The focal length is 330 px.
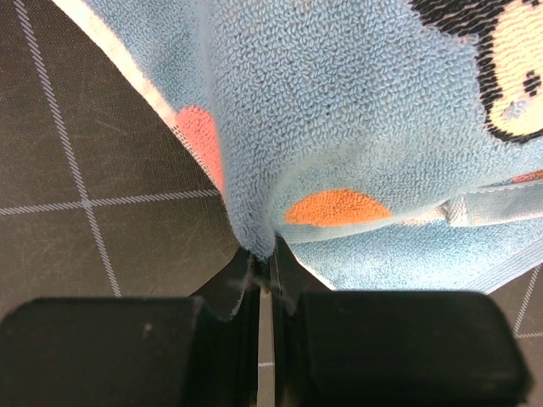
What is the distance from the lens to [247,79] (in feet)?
0.375

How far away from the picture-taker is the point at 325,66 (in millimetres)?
114

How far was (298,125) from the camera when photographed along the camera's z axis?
0.118 m

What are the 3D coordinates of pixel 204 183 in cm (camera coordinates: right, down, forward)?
(-2.8, -0.9, 14.0)

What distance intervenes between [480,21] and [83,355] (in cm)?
13.9

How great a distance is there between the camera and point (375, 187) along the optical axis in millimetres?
134

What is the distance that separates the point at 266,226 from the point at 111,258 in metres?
0.076

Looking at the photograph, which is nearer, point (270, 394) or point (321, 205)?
point (321, 205)

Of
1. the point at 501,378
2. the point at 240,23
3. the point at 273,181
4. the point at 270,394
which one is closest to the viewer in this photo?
the point at 501,378

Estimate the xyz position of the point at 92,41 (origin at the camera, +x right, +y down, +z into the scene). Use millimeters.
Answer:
(-63, -58, 115)

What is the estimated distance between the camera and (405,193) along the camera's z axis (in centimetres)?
13.4

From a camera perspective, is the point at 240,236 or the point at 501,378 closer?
the point at 501,378

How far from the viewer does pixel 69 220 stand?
0.144 meters

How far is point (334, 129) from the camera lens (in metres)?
0.120

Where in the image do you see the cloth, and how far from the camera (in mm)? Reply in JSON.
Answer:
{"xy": [356, 102], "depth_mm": 117}

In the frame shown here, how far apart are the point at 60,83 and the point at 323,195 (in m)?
0.107

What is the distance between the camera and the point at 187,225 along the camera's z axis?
5.84 inches

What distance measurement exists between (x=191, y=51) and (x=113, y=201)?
0.231ft
